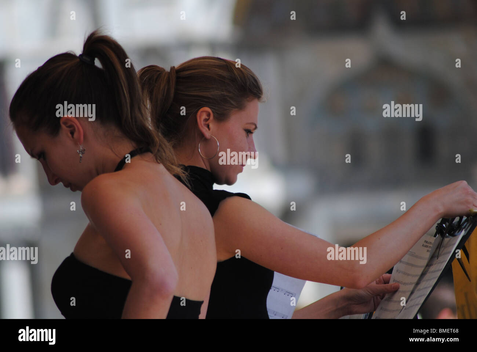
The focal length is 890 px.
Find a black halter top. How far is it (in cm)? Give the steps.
Pixel: (104, 288)
Edge pixels: (52, 279), (201, 305)
Apparent span = sqrt((201 - 52)^2 + (305 - 279)^2) = 151 px
Physical span ≈ 23.9 cm
Distance from the camera = focal length * physical span / apparent span = 890 * 23.9 / 151 = 140.9 cm
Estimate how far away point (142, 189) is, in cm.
134.9
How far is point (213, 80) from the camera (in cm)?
165.9
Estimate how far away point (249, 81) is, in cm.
167.5
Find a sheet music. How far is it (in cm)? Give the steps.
Pixel: (417, 276)
Edge pixels: (386, 318), (466, 226)
Apparent span = sqrt((466 - 386)^2 + (318 - 226)^2) = 122 px
Physical span ≈ 22.1 cm
Distance from the camera = focal length * physical span / apparent span = 890 * 22.1 / 122 = 161.2 cm
